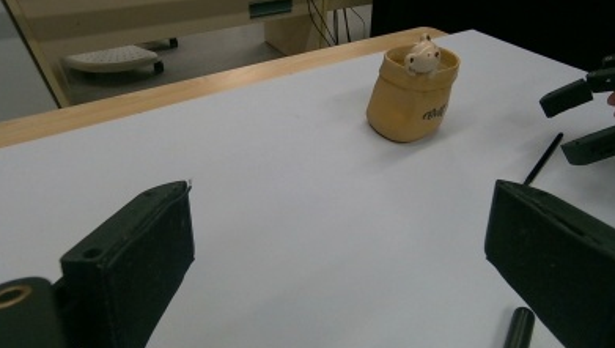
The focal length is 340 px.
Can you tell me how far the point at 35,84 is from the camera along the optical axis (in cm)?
115.2

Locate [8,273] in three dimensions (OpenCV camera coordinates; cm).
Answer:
(-20.2, 6.7, 22.7)

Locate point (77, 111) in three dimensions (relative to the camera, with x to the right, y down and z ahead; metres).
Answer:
(-0.285, -0.078, 0.419)

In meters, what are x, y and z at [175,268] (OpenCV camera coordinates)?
(-0.033, 0.023, 0.084)

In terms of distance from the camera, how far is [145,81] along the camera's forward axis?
1.729 m

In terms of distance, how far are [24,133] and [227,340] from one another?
354 millimetres

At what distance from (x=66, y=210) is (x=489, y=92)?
491 mm

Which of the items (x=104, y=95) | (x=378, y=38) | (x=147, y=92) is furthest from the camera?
(x=104, y=95)

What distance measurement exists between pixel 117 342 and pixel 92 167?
11.87 inches

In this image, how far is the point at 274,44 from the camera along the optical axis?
83.23 inches

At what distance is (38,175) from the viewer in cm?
30.0

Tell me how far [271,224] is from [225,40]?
2.172m

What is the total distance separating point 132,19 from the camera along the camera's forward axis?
1249mm

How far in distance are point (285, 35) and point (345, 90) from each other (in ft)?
5.433

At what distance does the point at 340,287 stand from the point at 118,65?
5.898 feet

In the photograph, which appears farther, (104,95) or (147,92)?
(104,95)

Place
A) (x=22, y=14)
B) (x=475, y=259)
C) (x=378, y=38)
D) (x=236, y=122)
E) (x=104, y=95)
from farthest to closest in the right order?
(x=104, y=95) → (x=22, y=14) → (x=378, y=38) → (x=236, y=122) → (x=475, y=259)

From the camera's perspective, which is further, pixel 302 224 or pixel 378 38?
pixel 378 38

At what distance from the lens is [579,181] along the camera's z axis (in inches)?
12.65

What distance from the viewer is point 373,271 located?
24.0 centimetres

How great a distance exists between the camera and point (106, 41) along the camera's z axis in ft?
4.066

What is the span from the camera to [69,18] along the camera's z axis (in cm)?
113.7

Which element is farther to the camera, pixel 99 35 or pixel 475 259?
pixel 99 35
